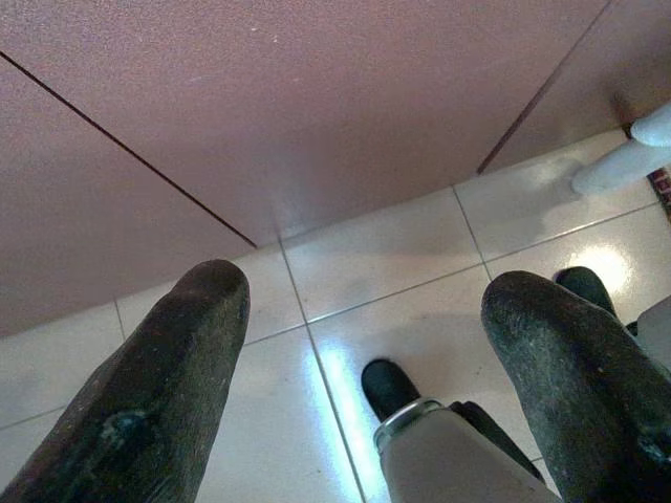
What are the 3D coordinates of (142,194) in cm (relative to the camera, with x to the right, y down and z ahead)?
(-16.5, -4.6, 35.6)

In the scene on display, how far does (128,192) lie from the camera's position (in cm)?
34.4

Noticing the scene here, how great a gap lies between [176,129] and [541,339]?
26.8 centimetres

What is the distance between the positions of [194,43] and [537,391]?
216 mm

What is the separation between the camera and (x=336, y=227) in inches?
26.61

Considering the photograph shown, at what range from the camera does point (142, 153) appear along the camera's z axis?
0.975 feet

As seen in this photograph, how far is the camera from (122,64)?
0.211 meters

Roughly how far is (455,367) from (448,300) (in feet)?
0.330

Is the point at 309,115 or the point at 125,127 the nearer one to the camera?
the point at 125,127

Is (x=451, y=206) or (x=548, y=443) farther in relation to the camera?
(x=451, y=206)

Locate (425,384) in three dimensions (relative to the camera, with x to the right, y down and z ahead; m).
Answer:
(0.131, 0.202, 0.634)

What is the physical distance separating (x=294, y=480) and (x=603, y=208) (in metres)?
0.630

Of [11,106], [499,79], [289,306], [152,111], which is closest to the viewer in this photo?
[11,106]

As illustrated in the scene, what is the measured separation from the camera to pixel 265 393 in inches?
25.63

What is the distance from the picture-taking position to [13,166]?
0.869ft

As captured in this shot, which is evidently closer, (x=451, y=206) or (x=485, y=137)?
(x=485, y=137)

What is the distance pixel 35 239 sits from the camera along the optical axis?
0.376m

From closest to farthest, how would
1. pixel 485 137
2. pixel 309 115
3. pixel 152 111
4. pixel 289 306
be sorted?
pixel 152 111 → pixel 309 115 → pixel 485 137 → pixel 289 306

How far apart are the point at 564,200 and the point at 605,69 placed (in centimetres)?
27.9

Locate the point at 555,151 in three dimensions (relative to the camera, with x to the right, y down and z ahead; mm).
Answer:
(344, -155, 667)

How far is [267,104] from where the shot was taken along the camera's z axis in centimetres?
28.5

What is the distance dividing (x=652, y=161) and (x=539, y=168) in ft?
0.508

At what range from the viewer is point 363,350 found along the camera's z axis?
648 millimetres
